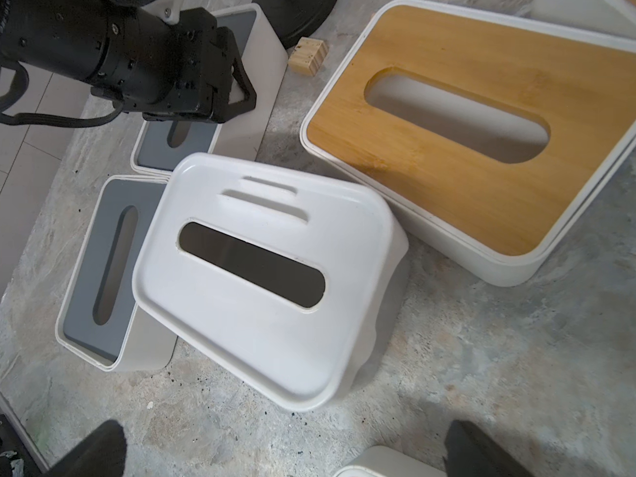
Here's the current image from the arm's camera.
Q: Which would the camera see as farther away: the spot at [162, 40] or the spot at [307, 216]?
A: The spot at [162, 40]
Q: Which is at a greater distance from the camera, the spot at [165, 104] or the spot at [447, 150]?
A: The spot at [165, 104]
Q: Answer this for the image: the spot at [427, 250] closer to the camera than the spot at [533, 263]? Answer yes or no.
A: No
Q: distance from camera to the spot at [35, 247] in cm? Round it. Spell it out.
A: Fifty-two centimetres
